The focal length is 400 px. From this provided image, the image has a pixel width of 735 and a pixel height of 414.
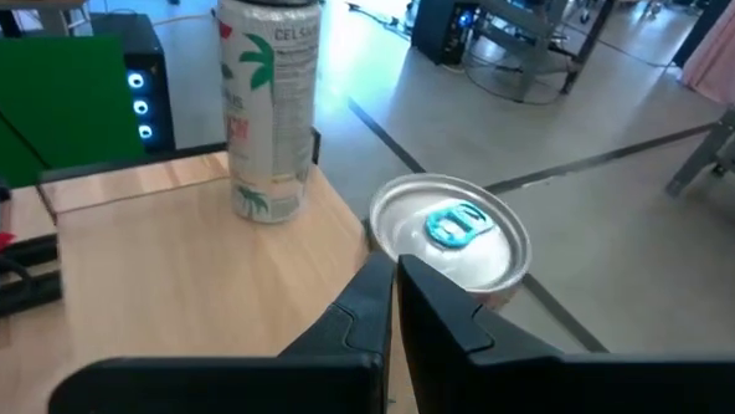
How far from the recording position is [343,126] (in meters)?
2.306

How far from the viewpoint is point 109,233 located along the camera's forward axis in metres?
0.270

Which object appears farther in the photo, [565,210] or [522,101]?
[522,101]

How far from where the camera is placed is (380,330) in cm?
6.6

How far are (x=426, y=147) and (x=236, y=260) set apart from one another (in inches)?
81.50

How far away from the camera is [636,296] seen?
1657 mm

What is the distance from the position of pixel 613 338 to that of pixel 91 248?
1701mm

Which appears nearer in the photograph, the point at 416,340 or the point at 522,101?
the point at 416,340

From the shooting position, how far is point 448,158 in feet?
7.253

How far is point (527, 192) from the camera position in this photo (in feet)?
6.856

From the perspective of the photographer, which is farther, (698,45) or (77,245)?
(698,45)

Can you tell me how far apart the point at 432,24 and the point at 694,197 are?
6.783 feet

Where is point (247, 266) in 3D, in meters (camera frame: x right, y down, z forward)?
(-0.080, 0.040, 0.269)

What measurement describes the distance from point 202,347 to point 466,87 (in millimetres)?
3003

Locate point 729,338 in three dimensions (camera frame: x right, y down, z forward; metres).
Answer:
(1.401, 0.510, 1.560)

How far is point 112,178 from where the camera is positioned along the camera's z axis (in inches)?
12.02

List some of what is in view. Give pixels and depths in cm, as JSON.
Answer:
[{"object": "shelf", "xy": [181, 284], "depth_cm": 25.1}]

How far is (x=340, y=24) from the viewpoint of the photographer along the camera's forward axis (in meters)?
3.560
